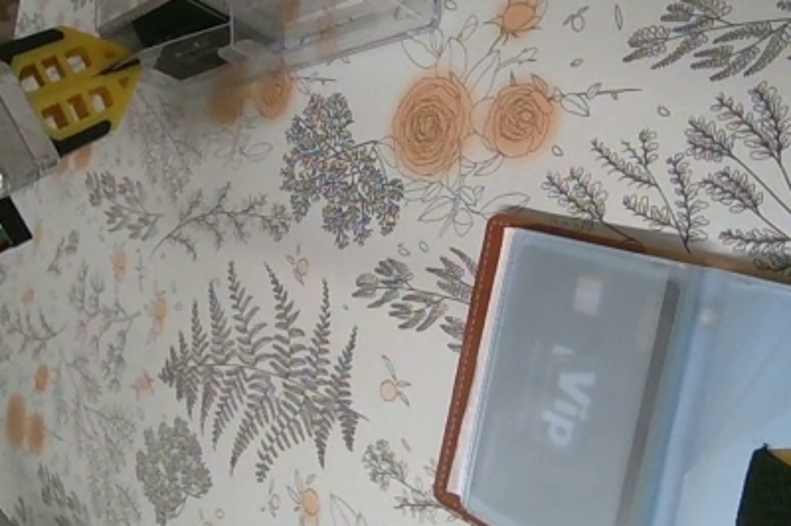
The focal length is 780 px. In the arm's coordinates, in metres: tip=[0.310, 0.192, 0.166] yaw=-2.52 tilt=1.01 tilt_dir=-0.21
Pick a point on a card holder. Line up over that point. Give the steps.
Card holder: pixel (706, 398)
Spot straight below the gripper: (785, 428)
Offset right in the picture ≈ -0.019 m
Offset up in the picture ≈ 0.008 m
Picture right, in the arm's axes = (cos(yaw), sin(yaw)) = (cos(-2.52), sin(-2.52)) = (-0.813, -0.582)
Picture up, in the arm's axes = (-sin(yaw), cos(yaw)) = (0.582, -0.813)
Move = offset right · picture right + offset up · picture up = -0.019 · (-0.813, -0.582) + 0.008 · (0.582, -0.813) = (0.020, 0.005) m
Target = tip + move = (0.310, 0.192) + (0.020, 0.005) = (0.330, 0.197) m
Distance to move = √(0.020² + 0.005²) = 0.021 m
Already lined up (within 0.02 m)? 0.021 ≥ 0.02, so no
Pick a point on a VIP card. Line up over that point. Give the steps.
VIP card: pixel (578, 386)
Spot straight below the gripper: (785, 428)
Offset right in the picture ≈ -0.057 m
Offset up in the picture ≈ 0.011 m
Picture right, in the arm's axes = (cos(yaw), sin(yaw)) = (cos(-2.52), sin(-2.52)) = (-0.813, -0.582)
Picture up, in the arm's axes = (-sin(yaw), cos(yaw)) = (0.582, -0.813)
Move = offset right · picture right + offset up · picture up = -0.057 · (-0.813, -0.582) + 0.011 · (0.582, -0.813) = (0.053, 0.024) m
Target = tip + move = (0.310, 0.192) + (0.053, 0.024) = (0.363, 0.216) m
Distance to move = √(0.053² + 0.024²) = 0.058 m
Already lined up (within 0.02 m)? 0.058 ≥ 0.02, so no
